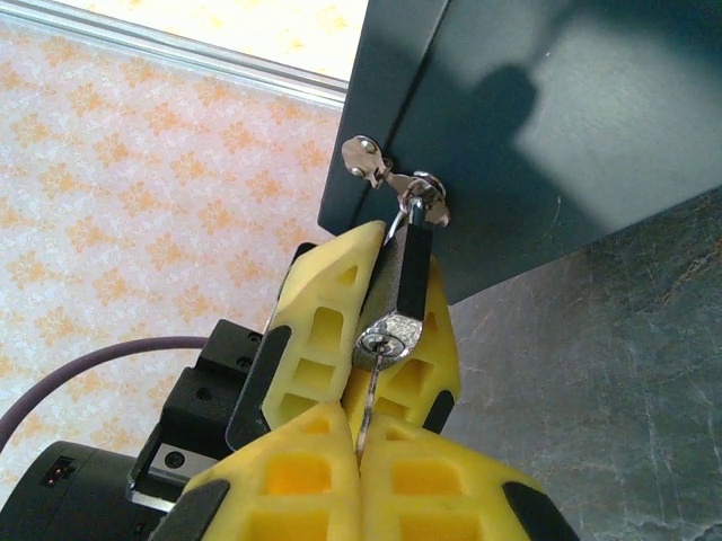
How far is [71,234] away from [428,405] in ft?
2.388

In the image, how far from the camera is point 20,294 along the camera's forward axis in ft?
2.127

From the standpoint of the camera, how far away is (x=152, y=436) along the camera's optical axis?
145mm

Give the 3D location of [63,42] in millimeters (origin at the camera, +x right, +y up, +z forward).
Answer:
(-490, 365, 709)

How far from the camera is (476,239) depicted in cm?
14.6

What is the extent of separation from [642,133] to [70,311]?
763 mm

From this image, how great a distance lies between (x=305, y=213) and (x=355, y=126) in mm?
624

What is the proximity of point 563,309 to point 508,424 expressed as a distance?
2.71 inches

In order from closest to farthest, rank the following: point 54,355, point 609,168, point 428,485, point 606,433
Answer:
1. point 428,485
2. point 609,168
3. point 606,433
4. point 54,355

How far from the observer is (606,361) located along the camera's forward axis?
165 mm

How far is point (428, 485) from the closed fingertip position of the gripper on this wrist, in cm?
2.3

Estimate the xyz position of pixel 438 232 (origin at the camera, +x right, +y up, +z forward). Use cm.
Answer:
(2.5, 1.2, 15.2)

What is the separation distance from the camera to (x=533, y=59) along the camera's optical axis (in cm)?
8.3

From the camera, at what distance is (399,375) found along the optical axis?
12.5cm

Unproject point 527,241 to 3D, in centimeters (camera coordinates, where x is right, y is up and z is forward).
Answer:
(5.0, 0.8, 13.6)

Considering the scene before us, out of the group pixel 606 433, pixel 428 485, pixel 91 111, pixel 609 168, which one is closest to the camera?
pixel 428 485

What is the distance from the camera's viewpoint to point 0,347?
0.634m

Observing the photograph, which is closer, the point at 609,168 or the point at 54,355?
the point at 609,168

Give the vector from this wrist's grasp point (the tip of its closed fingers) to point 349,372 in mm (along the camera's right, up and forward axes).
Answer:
(-5, 6, 26)

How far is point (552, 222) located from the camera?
12.3 cm

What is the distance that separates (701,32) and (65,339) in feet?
2.554

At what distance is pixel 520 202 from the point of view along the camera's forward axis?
0.123 meters

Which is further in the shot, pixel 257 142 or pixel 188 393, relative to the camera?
pixel 257 142

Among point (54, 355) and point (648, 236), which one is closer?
point (648, 236)

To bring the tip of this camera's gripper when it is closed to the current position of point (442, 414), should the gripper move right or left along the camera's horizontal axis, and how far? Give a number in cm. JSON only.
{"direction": "right", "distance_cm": 2.1}

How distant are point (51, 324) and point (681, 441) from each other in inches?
30.13

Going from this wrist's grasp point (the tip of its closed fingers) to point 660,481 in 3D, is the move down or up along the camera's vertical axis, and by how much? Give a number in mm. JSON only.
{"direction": "down", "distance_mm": 30}
